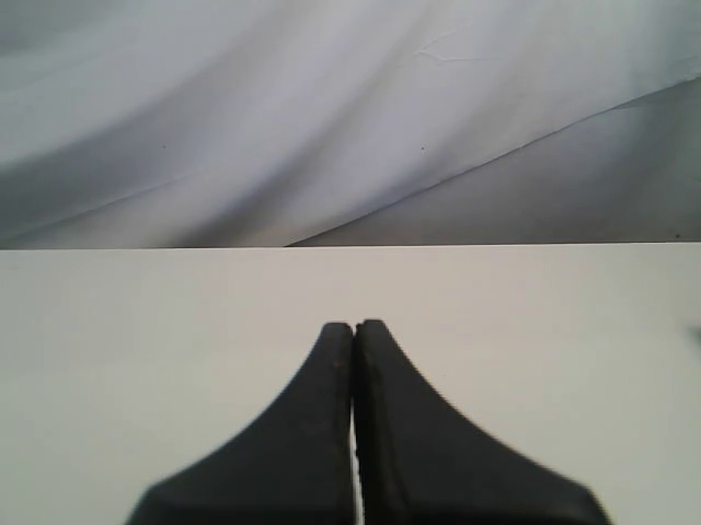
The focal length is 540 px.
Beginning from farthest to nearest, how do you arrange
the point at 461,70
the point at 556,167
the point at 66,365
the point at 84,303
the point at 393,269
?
the point at 556,167 → the point at 461,70 → the point at 393,269 → the point at 84,303 → the point at 66,365

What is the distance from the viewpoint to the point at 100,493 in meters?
0.354

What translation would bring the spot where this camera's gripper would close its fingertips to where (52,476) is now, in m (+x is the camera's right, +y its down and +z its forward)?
(-0.202, 0.129, 0.247)

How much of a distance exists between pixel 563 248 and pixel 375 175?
35.5cm

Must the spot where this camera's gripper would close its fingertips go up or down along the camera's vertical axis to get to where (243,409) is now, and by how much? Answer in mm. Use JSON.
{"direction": "down", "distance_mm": 103}

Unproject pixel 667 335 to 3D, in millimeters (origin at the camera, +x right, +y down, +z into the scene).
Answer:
(301, 92, 514)

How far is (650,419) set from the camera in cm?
41.2

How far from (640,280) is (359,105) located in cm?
49.6

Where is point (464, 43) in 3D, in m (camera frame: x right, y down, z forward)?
(0.187, -0.314, 0.873)

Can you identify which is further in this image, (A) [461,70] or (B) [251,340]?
(A) [461,70]

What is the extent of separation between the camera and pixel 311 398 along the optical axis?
0.083 m

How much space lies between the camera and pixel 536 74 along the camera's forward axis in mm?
894

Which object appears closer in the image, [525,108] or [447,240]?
[525,108]

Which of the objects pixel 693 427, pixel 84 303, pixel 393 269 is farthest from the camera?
pixel 393 269

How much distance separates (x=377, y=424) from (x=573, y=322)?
51.1 centimetres

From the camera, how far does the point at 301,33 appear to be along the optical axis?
2.807ft

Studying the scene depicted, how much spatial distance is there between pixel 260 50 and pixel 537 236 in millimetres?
592

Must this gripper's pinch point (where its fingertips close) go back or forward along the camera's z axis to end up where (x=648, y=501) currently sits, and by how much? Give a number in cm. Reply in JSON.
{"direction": "forward", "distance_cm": 22.5}

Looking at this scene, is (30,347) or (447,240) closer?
(30,347)

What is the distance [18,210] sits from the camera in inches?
36.57

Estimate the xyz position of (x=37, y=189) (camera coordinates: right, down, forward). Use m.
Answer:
(-0.522, -0.081, 0.915)

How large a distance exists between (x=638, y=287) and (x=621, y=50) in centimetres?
47.7

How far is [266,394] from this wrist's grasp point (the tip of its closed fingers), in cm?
34.3

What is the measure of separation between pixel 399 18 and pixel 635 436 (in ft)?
2.257

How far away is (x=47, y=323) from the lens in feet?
1.784

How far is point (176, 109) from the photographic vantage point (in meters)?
0.878

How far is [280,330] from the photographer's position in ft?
1.729
